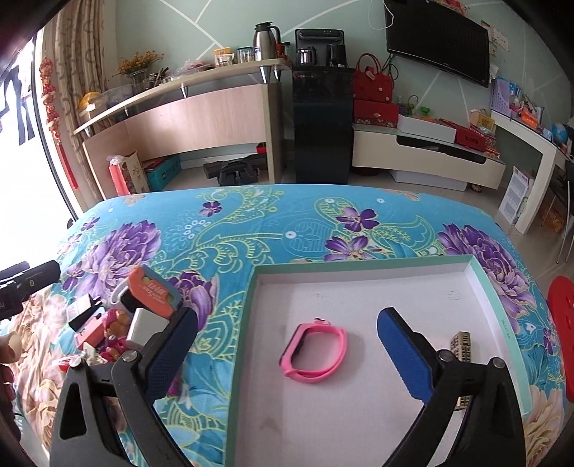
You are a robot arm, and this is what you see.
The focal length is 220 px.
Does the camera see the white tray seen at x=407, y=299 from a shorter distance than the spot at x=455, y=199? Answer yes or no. Yes
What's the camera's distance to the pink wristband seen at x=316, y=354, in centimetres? Around 19 centimetres
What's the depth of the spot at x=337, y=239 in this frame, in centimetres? Around 30 centimetres
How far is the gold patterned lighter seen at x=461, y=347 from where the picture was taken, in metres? Around 0.15 metres
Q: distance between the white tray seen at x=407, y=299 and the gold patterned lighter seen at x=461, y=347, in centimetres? Around 9 centimetres
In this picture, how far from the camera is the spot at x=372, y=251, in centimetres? Around 28 centimetres
